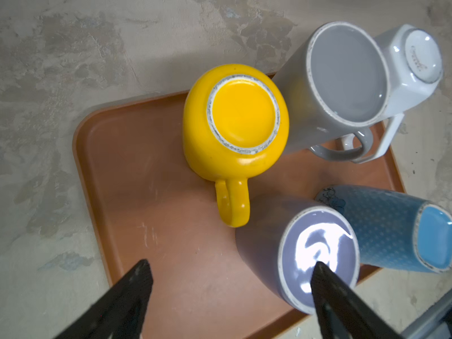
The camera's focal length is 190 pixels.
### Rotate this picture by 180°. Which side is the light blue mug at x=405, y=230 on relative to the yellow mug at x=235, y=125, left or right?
left

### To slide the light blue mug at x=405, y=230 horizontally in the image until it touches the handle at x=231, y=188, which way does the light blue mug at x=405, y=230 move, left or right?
left

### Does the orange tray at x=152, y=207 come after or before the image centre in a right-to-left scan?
after

